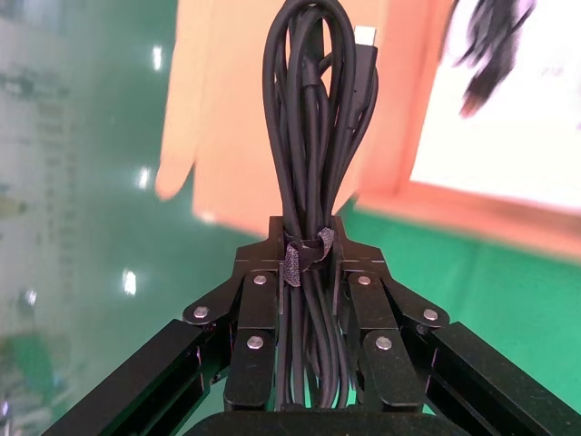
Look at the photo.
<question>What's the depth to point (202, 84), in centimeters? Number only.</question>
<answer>36.6</answer>
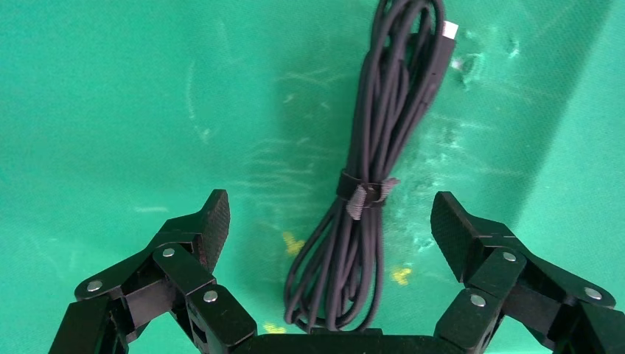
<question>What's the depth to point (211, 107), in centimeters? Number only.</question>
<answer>16.6</answer>
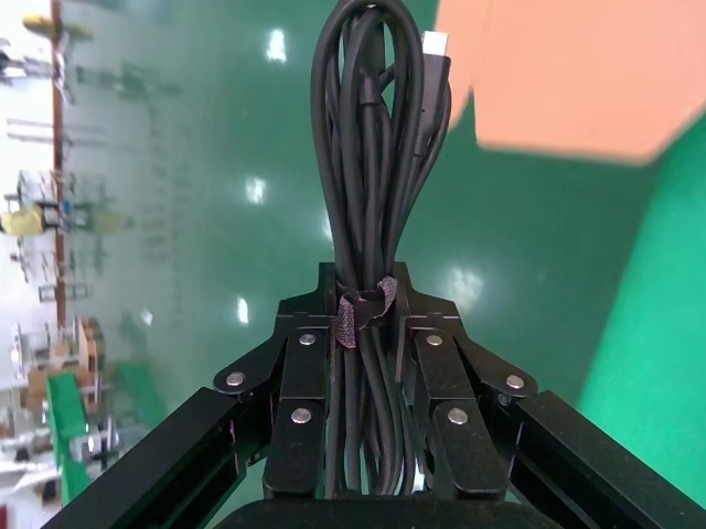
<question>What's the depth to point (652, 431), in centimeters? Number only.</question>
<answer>36.5</answer>
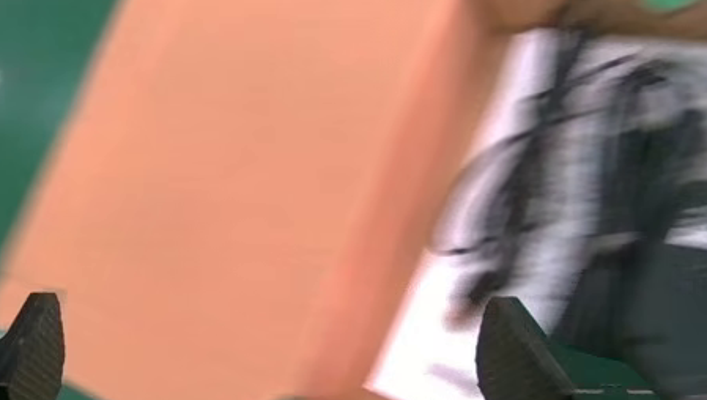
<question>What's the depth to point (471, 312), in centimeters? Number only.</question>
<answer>33.9</answer>
